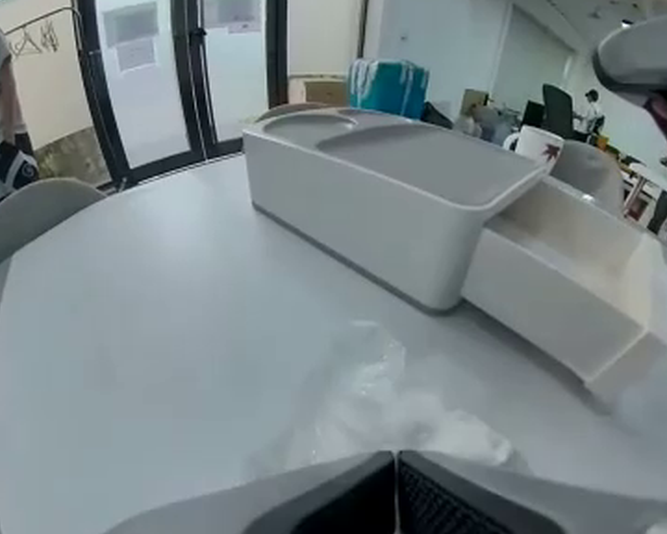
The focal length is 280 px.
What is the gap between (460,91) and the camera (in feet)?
10.357

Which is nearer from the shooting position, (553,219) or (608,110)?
(553,219)

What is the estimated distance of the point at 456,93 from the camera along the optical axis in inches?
124.08

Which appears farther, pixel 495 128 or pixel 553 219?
pixel 495 128

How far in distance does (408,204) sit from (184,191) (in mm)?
316

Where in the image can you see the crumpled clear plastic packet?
(390, 394)

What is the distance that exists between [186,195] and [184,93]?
2.518 m

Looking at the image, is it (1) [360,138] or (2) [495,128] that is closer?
(1) [360,138]

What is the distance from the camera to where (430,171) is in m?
0.192

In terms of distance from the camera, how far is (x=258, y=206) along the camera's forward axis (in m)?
0.305

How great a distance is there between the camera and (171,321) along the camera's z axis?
185 mm

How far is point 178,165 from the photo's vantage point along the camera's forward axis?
8.076 ft

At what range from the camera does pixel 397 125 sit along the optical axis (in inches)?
10.93

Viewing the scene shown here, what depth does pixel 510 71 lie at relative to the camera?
3276 mm

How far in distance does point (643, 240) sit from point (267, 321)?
328 mm

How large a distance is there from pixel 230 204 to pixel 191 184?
0.348 feet

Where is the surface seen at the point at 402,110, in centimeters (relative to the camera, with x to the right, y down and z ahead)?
(48.3, -120.5, 198.7)

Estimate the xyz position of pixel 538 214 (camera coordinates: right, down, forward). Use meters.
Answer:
(0.208, -0.062, 0.244)
